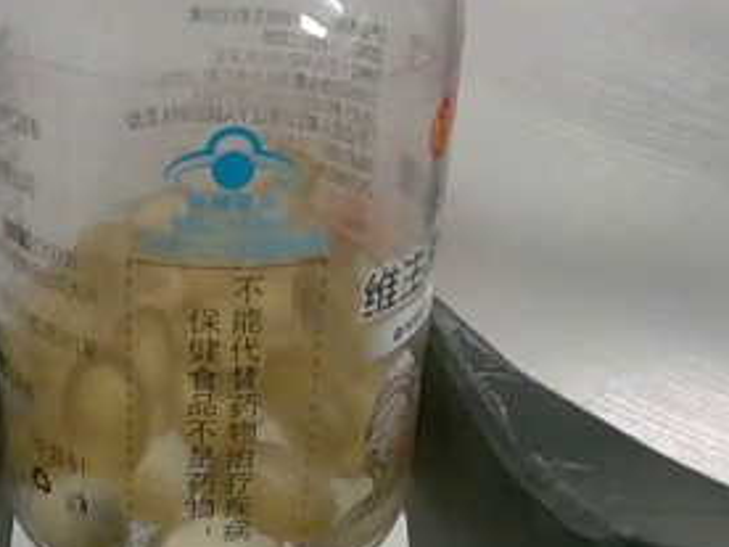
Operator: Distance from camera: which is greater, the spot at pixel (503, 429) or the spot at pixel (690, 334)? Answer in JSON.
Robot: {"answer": "spot at pixel (690, 334)"}
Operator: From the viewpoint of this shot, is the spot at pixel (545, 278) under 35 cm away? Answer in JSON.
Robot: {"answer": false}
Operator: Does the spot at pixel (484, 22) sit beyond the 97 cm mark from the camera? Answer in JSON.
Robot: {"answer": false}
